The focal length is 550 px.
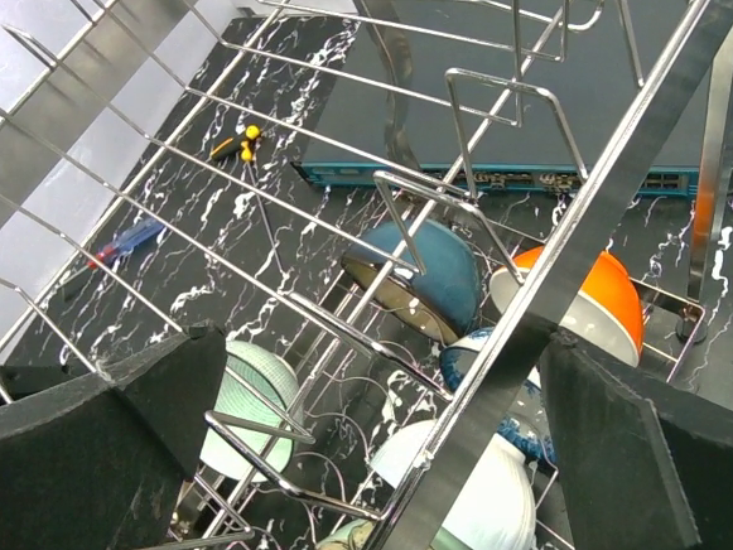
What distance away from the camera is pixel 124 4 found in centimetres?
26.2

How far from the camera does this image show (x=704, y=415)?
79 mm

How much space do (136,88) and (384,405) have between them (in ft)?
2.144

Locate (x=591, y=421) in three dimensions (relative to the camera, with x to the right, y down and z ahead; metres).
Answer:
(0.044, 0.029, 0.105)

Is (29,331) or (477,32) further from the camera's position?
(29,331)

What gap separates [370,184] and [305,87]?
9.36 inches

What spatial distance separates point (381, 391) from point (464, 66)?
14.84 inches

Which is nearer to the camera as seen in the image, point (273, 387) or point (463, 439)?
point (463, 439)

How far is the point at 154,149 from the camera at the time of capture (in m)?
0.879

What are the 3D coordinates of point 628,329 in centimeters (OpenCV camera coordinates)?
(17.1, 3.6, 34.4)

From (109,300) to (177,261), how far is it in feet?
0.367

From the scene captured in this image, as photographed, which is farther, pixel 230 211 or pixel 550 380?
pixel 230 211

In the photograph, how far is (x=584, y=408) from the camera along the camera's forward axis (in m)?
0.109

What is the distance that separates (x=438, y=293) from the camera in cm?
40.7

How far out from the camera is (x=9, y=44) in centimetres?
71.8

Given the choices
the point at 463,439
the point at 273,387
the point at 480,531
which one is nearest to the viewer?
the point at 463,439

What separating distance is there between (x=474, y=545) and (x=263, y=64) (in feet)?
2.509

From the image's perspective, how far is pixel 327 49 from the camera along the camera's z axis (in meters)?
0.813

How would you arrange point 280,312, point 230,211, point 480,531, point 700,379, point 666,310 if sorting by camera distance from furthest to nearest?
point 230,211
point 280,312
point 666,310
point 700,379
point 480,531

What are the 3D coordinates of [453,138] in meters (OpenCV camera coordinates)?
(0.094, -0.146, 0.577)

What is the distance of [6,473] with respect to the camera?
0.071 m

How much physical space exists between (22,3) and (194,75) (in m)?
0.263

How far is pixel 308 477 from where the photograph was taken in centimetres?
51.8
